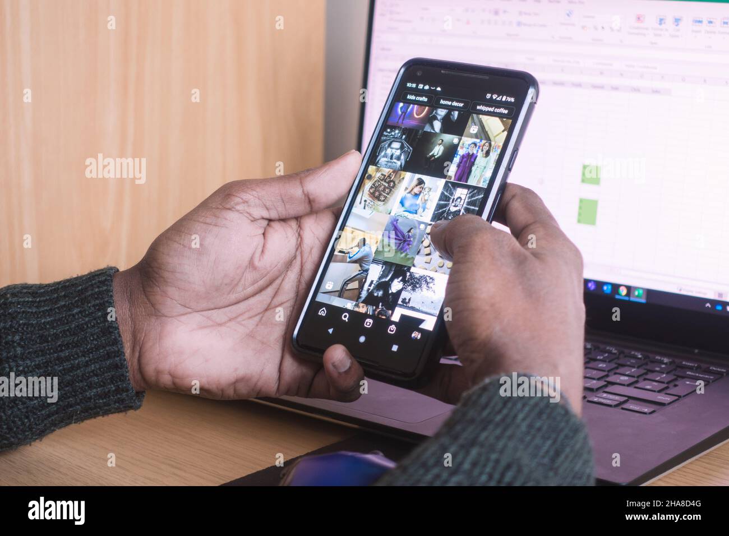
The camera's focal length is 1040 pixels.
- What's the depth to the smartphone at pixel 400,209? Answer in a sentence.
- The camera is separated from the smartphone at pixel 400,209 by 54.7 centimeters.
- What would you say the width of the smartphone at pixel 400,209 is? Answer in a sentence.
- In reality, the smartphone at pixel 400,209 is 8.2 centimeters wide.
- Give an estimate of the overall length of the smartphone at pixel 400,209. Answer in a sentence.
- The span of the smartphone at pixel 400,209 along its longest direction is 16.4 centimeters.
